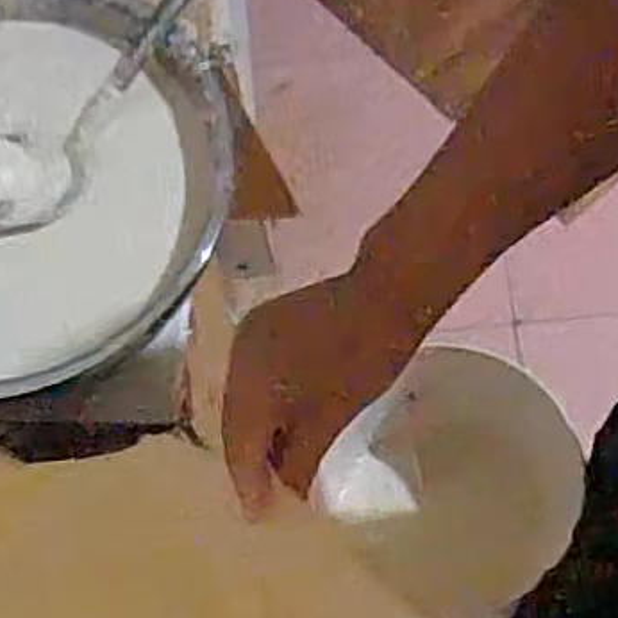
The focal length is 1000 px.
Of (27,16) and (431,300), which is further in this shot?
(27,16)

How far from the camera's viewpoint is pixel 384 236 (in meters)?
0.516

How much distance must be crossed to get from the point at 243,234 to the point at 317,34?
33.7 cm

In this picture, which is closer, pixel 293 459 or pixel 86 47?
pixel 293 459

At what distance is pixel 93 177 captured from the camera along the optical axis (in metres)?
0.870

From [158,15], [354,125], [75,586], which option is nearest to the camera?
[75,586]

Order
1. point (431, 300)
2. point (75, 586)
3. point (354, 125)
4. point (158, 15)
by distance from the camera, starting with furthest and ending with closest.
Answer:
point (354, 125), point (158, 15), point (75, 586), point (431, 300)

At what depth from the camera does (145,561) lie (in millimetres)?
603

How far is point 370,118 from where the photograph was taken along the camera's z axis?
4.652 feet

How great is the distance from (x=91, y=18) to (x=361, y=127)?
0.561 meters

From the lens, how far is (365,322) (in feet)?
1.685

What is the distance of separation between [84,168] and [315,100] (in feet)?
1.960

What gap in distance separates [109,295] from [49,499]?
1.141 ft

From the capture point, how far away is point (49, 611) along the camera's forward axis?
0.587m

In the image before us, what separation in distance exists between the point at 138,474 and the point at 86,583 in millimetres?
72

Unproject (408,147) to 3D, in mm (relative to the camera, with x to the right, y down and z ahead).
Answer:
(140, -224, 1432)

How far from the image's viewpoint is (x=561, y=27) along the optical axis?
1.501ft

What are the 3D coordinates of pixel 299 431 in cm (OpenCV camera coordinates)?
(-0.5, 6.3, 51.1)

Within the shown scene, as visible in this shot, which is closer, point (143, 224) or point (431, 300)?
point (431, 300)

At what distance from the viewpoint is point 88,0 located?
2.985 feet

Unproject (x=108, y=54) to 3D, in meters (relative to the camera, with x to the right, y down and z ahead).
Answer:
(-0.175, -0.221, 0.924)

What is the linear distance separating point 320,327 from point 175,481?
0.542 ft

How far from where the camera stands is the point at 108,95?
2.920 ft
